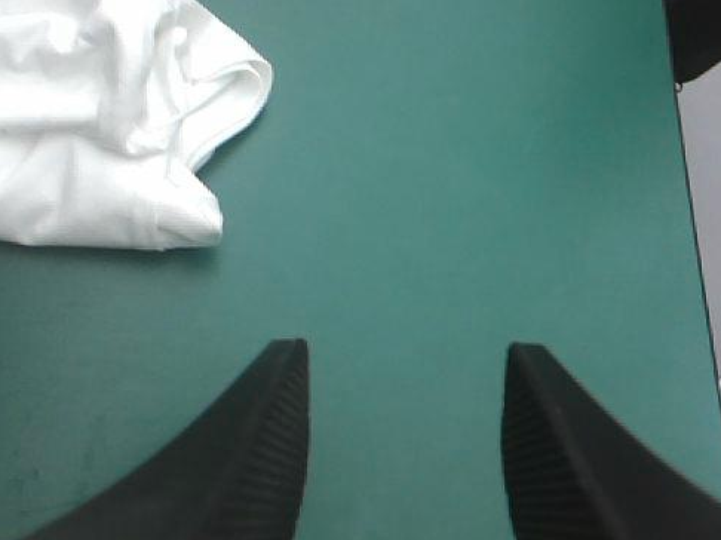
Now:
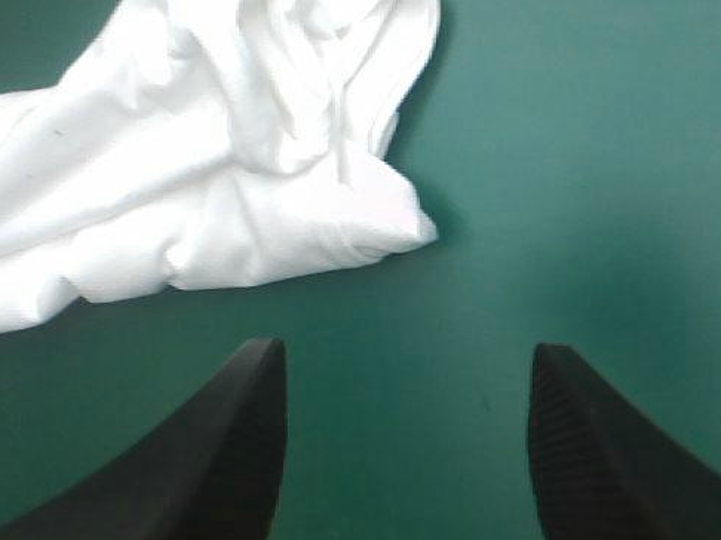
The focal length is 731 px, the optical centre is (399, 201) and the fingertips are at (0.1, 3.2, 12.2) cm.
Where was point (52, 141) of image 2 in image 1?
out of view
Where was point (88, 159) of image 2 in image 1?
out of view
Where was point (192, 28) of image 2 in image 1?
[115, 23]
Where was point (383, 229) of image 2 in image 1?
[193, 217]
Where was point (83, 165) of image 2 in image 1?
out of view
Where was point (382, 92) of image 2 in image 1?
[207, 133]
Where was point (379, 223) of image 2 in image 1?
[190, 211]
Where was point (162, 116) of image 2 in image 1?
[35, 78]
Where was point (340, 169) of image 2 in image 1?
[167, 168]
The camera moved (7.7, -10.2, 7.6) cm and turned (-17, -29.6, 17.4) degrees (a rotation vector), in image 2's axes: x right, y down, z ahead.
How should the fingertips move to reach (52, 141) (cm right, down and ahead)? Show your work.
Match in image 1: out of view, so can't triangulate
Depth by eye: about 33.3 cm
Right of the camera: about -15.6 cm
Down from the camera: about -2.7 cm
Offset = (right, down, depth) - fingertips = (-15.6, -2.7, 33.3) - (0.1, 3.2, 12.2) = (-15.7, -5.9, 21.1) cm
Would the fingertips close on that exact spot? no
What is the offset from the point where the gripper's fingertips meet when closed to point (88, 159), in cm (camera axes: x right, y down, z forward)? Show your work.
Match in image 1: out of view, so can't triangulate
Depth by eye: about 32.7 cm
Right of the camera = (x - centre x) * depth / focal length = (88 - 399) * 32.7 / 731 = -13.9 cm
Down from the camera = (y - centre y) * depth / focal length = (159 - 201) * 32.7 / 731 = -1.9 cm
Offset = (right, down, depth) - fingertips = (-13.9, -1.9, 32.7) - (0.1, 3.2, 12.2) = (-14.0, -5.1, 20.5) cm
Would the fingertips close on that exact spot? no
